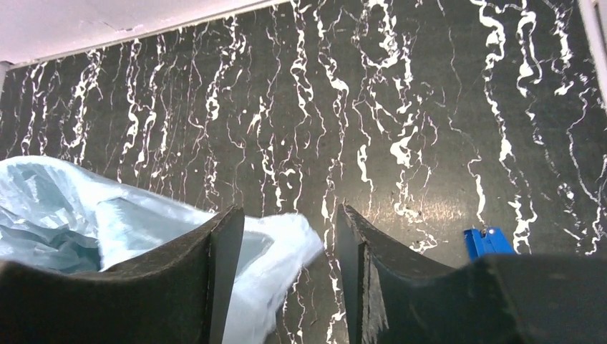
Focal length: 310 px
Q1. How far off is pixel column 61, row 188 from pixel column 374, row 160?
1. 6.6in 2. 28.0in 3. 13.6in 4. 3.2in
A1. 3

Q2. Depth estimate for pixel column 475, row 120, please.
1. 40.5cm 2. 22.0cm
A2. 1

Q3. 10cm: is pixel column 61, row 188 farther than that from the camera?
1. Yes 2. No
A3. 1

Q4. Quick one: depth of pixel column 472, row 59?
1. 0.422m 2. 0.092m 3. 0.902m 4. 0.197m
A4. 1

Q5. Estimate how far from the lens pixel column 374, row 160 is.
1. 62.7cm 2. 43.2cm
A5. 2

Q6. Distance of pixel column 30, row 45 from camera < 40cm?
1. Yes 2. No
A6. 2

